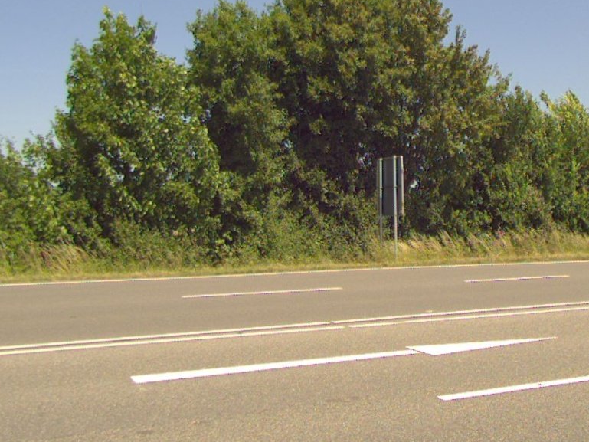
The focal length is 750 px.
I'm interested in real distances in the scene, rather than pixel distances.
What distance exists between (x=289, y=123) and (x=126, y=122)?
22.5ft

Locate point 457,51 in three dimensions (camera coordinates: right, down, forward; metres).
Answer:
(5.18, -5.16, 23.62)

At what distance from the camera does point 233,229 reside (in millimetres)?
23425

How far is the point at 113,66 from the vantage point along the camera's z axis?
67.8 ft

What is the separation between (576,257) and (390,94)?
24.3ft

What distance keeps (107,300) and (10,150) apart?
1152cm

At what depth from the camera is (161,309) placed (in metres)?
10.6

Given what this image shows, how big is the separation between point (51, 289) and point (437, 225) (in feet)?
50.2

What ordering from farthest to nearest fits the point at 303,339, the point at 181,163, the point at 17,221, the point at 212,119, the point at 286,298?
the point at 212,119 > the point at 181,163 > the point at 17,221 > the point at 286,298 > the point at 303,339

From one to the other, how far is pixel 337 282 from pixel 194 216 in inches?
357

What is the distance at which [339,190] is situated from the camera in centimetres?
2455

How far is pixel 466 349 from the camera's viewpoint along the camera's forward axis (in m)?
7.81

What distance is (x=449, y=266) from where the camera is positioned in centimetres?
1740

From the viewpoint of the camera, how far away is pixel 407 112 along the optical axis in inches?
958

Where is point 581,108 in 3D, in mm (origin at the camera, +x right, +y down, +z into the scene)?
(11637, -4381, 29878)

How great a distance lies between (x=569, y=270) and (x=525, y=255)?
5.16 m

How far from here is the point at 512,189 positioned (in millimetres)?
26874

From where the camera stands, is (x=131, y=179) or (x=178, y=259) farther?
(x=131, y=179)

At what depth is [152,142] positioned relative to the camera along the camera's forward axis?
21.1m

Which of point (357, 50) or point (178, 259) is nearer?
point (178, 259)

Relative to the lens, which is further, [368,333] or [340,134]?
[340,134]

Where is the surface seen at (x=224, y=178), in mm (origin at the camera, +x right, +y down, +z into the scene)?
(-2141, -1280, 23635)

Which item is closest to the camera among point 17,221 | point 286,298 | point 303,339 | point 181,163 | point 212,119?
point 303,339
